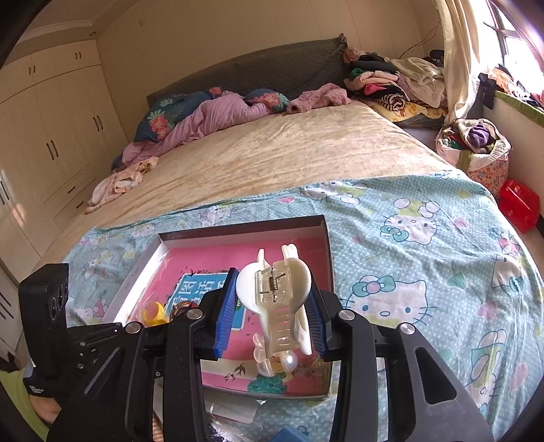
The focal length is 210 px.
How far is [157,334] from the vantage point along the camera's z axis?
6.8cm

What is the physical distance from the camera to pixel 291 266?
4.49 inches

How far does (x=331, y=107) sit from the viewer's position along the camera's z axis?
3.664 feet

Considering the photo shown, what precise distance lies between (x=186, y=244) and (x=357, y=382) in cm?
35.7

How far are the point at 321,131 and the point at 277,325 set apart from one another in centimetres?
78.8

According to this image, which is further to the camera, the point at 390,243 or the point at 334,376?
the point at 390,243

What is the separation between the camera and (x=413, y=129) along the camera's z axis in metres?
1.09

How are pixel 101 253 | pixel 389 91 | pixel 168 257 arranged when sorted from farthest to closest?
pixel 389 91, pixel 101 253, pixel 168 257

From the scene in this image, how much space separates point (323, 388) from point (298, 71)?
6.656 feet

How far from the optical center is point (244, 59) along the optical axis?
1528 millimetres

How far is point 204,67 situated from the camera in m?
1.69

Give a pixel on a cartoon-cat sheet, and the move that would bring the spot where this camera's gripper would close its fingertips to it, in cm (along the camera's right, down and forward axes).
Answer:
(408, 238), offset (19.4, -1.5, 11.9)

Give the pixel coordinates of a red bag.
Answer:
(519, 204)

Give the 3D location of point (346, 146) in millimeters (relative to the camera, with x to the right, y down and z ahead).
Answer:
(234, -234, 577)

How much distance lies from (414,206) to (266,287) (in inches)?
12.34

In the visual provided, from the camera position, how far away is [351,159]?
0.50m

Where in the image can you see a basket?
(476,146)

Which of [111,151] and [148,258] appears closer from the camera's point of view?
[148,258]

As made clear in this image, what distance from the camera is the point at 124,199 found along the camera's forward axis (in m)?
0.77

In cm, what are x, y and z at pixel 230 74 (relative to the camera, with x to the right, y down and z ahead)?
(-37.7, -140.6, 159.1)
